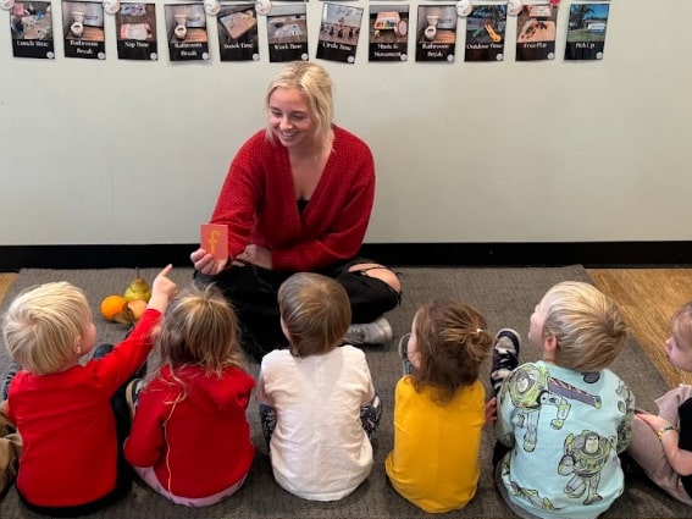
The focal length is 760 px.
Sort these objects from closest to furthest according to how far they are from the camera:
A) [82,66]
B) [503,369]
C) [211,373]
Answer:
[211,373]
[503,369]
[82,66]

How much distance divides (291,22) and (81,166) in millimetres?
933

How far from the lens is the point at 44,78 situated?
8.49 feet

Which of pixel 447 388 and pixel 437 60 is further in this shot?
pixel 437 60

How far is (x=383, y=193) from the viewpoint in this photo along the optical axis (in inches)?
114

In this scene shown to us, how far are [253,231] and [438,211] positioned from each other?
0.80 metres

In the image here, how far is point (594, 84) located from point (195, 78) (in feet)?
4.72

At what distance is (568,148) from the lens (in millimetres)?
2865

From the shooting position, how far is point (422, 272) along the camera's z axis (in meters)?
2.98

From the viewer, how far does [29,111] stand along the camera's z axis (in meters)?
2.63

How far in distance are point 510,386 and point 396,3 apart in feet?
4.69

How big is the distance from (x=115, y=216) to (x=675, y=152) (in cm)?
214

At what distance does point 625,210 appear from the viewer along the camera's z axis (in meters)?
3.01

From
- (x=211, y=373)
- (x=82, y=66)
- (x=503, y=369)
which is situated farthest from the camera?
(x=82, y=66)

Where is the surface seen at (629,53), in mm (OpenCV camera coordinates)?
(1011, -738, 2724)

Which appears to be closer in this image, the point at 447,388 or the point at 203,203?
the point at 447,388

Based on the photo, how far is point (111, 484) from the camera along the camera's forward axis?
1.80m

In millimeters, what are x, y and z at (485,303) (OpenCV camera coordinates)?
(504, 158, 2782)

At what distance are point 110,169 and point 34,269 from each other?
0.52 m

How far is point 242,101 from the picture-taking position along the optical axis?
105 inches

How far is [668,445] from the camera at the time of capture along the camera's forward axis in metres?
1.86

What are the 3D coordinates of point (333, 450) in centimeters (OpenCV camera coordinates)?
(-3, 45, 181)

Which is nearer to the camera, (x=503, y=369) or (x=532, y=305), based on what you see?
(x=503, y=369)
